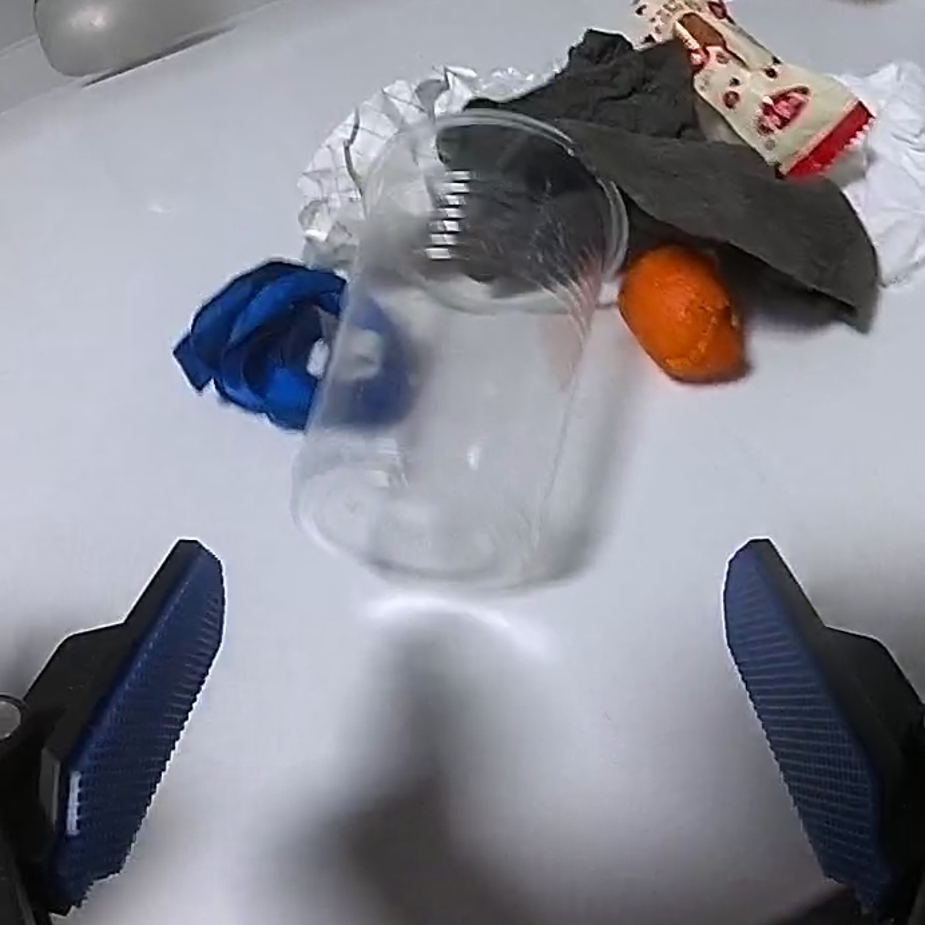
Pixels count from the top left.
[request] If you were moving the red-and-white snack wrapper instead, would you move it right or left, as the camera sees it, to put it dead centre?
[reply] left
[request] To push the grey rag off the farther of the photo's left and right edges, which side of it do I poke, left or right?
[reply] right
